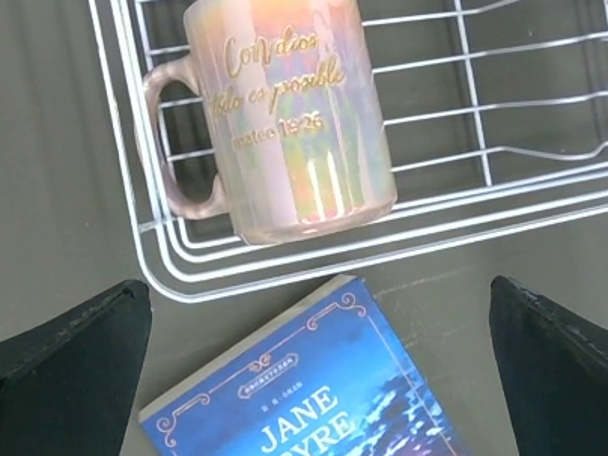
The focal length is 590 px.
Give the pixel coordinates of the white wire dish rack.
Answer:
(547, 53)

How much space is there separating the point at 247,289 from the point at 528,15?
265mm

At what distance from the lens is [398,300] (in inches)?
14.87

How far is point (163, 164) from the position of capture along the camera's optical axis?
0.325 m

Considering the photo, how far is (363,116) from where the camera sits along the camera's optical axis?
0.265 meters

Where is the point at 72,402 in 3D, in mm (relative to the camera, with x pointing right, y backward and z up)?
(-41, -106, -31)

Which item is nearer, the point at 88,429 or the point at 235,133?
the point at 88,429

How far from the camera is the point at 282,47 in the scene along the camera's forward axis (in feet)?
0.832

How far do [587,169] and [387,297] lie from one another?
170 mm

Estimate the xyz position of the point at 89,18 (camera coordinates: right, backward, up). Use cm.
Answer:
(-12.3, -33.5, 12.0)

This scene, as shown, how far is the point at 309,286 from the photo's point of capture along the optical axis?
36.6 cm

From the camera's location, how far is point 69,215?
33.5cm

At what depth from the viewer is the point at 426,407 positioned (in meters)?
0.349

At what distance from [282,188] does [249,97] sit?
0.141 ft

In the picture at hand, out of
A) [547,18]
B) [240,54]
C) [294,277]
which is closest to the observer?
[240,54]

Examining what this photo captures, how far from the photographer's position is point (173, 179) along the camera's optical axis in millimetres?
331

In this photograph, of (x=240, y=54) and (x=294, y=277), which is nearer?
(x=240, y=54)

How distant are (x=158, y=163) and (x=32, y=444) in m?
0.217
